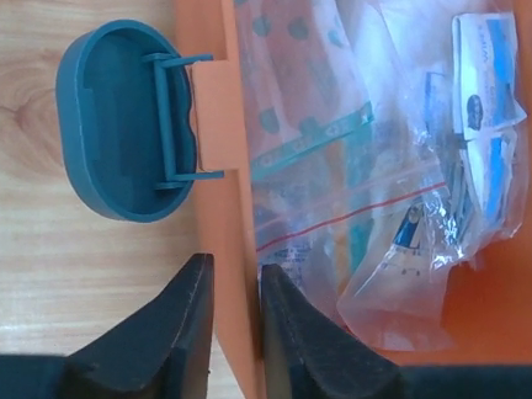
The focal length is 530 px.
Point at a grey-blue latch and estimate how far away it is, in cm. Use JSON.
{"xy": [124, 88], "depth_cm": 12.9}
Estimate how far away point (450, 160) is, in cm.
21.8
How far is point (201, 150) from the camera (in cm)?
13.0
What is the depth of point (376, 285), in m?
0.226
